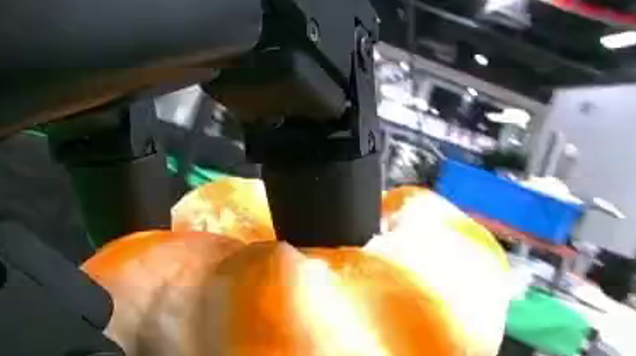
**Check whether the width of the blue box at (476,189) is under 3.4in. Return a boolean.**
True

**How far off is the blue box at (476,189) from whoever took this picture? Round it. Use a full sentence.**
In this image, the depth of the blue box at (476,189) is roughly 114cm.

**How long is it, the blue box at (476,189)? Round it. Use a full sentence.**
The longest side of the blue box at (476,189) is approximately 24cm.

